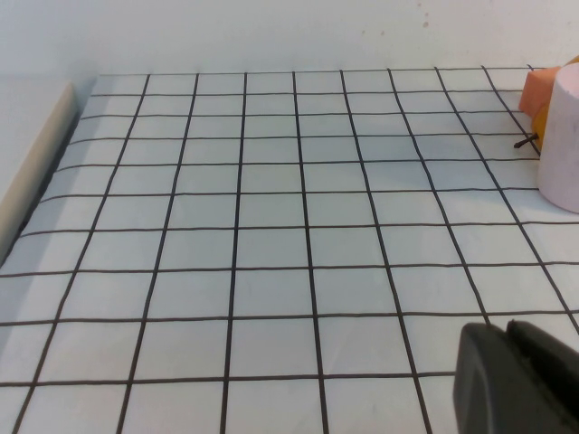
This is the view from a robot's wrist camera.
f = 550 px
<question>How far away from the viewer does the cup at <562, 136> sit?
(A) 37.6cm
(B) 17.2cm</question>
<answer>(A) 37.6cm</answer>
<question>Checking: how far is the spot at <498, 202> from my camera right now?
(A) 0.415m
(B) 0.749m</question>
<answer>(A) 0.415m</answer>
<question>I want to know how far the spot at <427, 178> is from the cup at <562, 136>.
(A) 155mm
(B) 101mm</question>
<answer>(B) 101mm</answer>
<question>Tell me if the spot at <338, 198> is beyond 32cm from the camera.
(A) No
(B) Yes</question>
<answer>(B) Yes</answer>
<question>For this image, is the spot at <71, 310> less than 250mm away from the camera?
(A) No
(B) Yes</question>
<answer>(A) No</answer>
